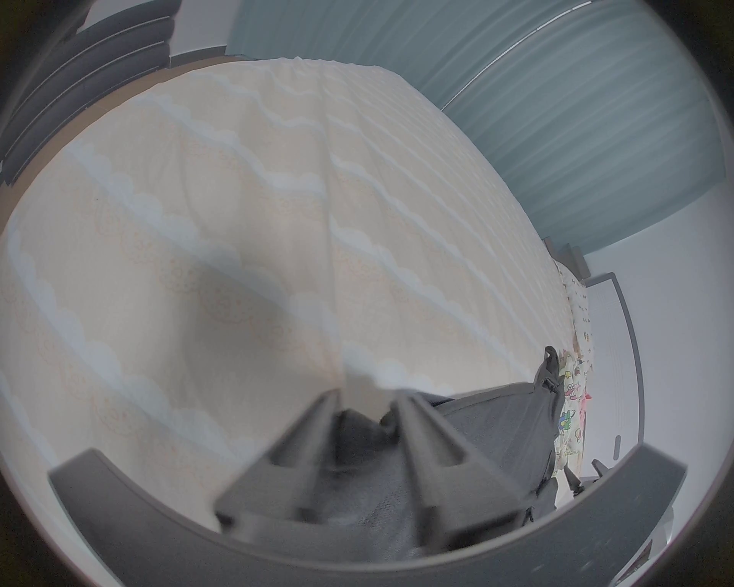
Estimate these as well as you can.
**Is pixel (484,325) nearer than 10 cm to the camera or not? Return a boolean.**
false

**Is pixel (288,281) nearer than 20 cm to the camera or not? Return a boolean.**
true

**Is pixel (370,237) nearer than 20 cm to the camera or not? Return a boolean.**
true

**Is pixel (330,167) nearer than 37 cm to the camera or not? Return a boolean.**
true

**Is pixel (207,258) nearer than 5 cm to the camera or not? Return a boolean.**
false

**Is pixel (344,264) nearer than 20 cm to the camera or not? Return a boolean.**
true

